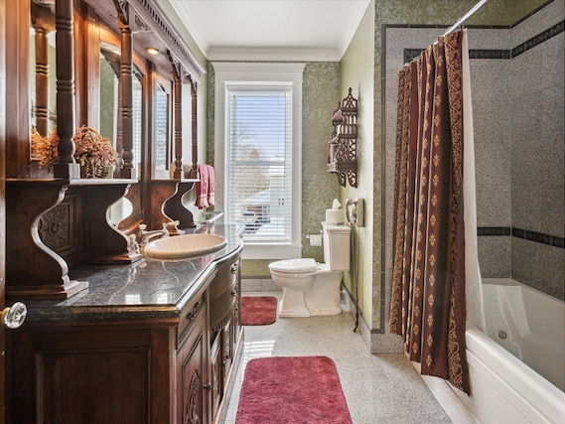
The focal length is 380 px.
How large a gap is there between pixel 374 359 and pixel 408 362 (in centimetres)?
23

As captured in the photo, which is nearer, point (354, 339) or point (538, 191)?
point (538, 191)

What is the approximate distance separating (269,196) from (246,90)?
1188mm

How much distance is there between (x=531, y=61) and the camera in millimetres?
2568

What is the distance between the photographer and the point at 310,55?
4.12 metres

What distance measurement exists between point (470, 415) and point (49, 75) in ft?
7.55

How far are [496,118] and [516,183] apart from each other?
50cm

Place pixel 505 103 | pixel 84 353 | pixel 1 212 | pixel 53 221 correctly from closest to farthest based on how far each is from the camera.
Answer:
pixel 1 212, pixel 84 353, pixel 53 221, pixel 505 103

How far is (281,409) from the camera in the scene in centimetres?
207

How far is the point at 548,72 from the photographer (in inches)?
95.1

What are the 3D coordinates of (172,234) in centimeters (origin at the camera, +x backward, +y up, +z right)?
(-218, -13, -63)

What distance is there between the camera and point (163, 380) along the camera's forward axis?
1.08m

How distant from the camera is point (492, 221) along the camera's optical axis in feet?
9.23

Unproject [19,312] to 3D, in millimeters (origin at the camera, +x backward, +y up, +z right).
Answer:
(-837, -221, -579)

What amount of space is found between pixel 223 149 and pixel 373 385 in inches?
111

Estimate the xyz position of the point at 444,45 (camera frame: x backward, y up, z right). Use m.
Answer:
(-1.94, 0.86, 0.84)

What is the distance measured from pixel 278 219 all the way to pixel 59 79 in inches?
127

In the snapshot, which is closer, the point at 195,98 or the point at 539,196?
the point at 539,196

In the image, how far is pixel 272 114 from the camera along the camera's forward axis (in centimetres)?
418

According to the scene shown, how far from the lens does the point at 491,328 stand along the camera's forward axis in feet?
8.06

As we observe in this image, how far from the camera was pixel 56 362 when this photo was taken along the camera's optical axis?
1.06 meters

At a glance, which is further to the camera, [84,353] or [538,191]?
[538,191]

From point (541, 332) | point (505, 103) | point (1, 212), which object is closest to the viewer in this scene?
point (1, 212)
